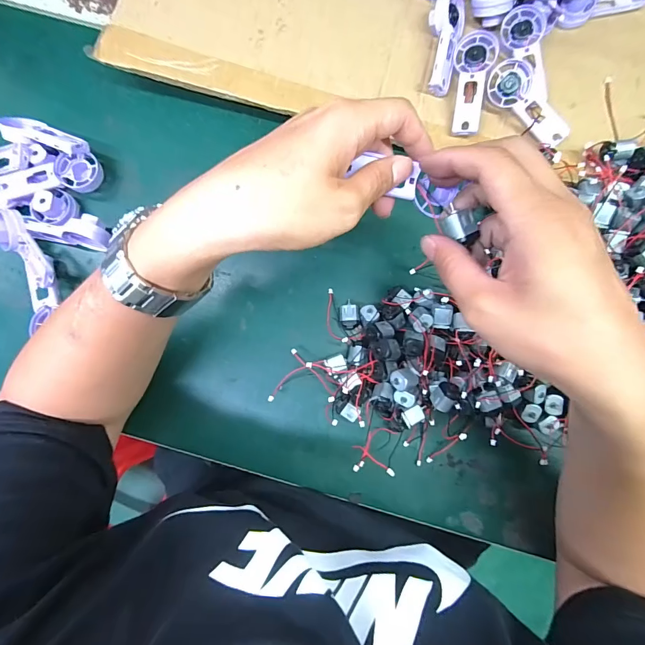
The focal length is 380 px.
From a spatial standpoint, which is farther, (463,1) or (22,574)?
(463,1)

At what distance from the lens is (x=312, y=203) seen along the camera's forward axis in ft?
0.633

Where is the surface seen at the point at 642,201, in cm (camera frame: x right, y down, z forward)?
(26.5, -10.0, 31.2)

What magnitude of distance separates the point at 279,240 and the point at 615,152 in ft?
1.121

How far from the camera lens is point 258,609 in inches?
7.98

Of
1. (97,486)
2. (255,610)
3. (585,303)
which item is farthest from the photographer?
(97,486)

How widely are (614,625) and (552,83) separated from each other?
46.5cm

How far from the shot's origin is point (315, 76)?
0.375 meters

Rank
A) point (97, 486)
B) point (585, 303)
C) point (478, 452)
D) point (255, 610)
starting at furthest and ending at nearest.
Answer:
point (478, 452) > point (97, 486) > point (255, 610) > point (585, 303)

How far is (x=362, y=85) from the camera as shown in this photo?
1.241 ft

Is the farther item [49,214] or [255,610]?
[49,214]

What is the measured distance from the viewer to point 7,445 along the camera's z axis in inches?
9.41

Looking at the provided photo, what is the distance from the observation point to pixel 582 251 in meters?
0.172

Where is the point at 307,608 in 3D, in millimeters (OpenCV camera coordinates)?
(-8, 156, 206)

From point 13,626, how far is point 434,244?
0.947 ft

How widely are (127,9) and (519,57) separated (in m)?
0.388

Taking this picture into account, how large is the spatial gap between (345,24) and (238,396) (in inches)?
15.46

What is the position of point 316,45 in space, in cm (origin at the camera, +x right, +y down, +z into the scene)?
(-0.6, -27.9, 37.9)

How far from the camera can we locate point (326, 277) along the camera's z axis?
15.30 inches

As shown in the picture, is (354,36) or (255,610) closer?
(255,610)

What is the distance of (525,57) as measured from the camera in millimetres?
366

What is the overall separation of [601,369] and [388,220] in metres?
0.253

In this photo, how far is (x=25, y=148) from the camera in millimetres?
365
